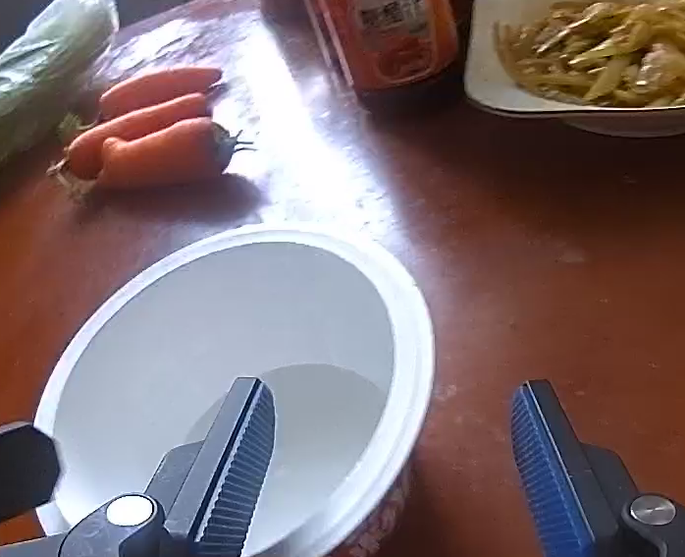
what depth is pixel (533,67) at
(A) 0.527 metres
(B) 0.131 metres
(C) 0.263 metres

C

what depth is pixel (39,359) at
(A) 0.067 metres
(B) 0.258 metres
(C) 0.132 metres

B

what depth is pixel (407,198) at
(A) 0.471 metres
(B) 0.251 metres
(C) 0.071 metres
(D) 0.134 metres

B

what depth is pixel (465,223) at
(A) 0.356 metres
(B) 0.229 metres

B

